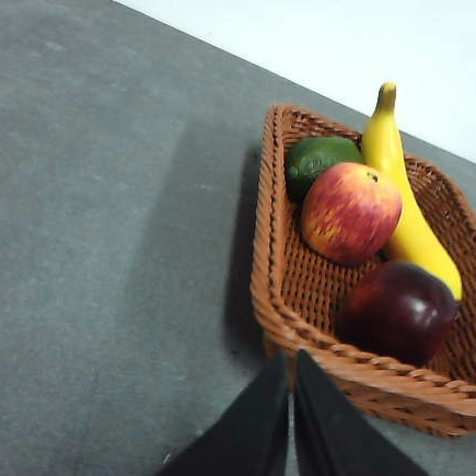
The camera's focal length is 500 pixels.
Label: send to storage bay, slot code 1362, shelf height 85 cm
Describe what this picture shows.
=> A brown wicker basket holding a banana, a red and yellow fruit, a dark red fruit and a green fruit sits on a grey surface, with dark gripper fingers at the bottom edge.
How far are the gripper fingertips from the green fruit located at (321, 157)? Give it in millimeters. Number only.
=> 291
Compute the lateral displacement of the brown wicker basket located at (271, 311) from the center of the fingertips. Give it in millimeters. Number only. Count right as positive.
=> -10
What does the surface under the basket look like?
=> It is a flat, dark grey surface.
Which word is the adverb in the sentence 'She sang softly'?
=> The adverb is 'softly'.
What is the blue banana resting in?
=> The banana is yellow, and it's in a wicker basket.
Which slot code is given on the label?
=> The slot code is 1362.
